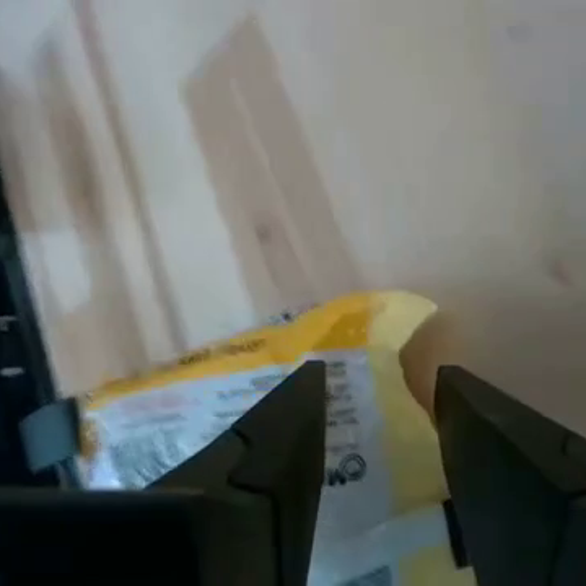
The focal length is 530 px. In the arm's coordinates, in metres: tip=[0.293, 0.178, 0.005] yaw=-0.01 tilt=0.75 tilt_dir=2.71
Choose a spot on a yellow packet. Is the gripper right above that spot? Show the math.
Yellow packet: pixel (401, 490)
Spot straight below the gripper: (384, 385)
Gap right in the image ≈ 0.004 m
Gap up in the image ≈ -0.022 m
Image right, in the arm's axes = (cos(yaw), sin(yaw)) = (cos(-0.01), sin(-0.01)) = (1.000, -0.010)
Image up, in the arm's axes = (-sin(yaw), cos(yaw)) = (0.010, 1.000)
Move = gap right × image right + gap up × image up = 0.004 × (1.000, -0.010) + (-0.022) × (0.010, 1.000) = (0.004, -0.022) m
New position = tip + move = (0.293, 0.178) + (0.004, -0.022) = (0.297, 0.156) m
Distance to move = √(0.004² + (-0.022)²) = 0.022 m
Lined up (within 0.02 m)? 0.022 ≥ 0.02, so no
